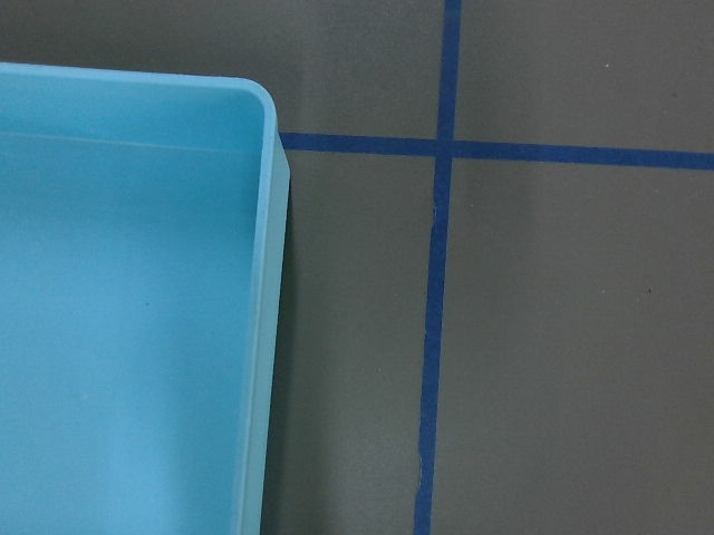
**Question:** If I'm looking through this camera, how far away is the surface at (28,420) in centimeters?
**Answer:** 31.3

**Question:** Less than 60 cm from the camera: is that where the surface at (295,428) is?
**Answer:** Yes.

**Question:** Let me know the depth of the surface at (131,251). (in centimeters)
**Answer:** 31.2

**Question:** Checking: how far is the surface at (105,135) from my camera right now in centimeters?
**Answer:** 30.0

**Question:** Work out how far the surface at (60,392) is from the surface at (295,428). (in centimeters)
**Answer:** 14.4

